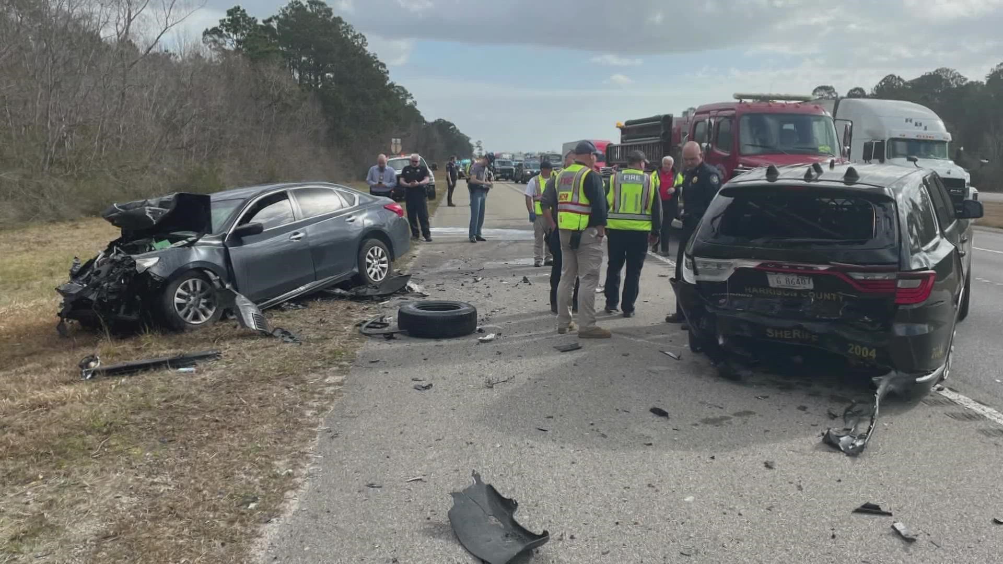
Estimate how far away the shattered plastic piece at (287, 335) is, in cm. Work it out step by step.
Endpoints: (270, 329), (301, 342)
Actual size ≈ 33.9 cm
Apparent size = sqrt((301 - 270)^2 + (342 - 329)^2) = 34 px
Focal length ≈ 780 px
Distance from the camera = focal length * actual size / apparent size = 780 * 33.9 / 34 = 777.7 cm
